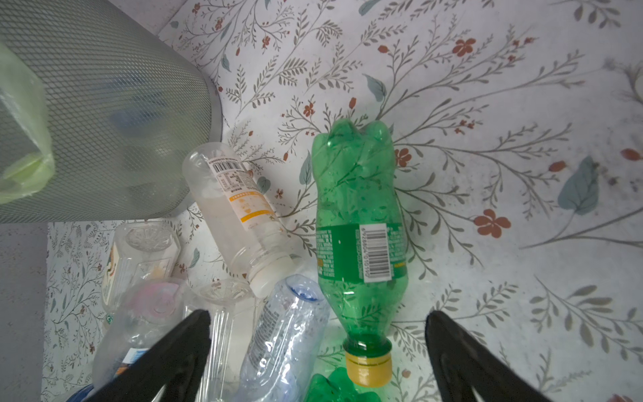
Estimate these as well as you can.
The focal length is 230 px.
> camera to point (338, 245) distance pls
138 millimetres
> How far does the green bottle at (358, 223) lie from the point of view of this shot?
136 millimetres
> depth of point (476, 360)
66 millimetres
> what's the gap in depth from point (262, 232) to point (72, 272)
270 millimetres
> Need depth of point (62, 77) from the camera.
163 millimetres
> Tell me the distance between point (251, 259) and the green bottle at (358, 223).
98 millimetres
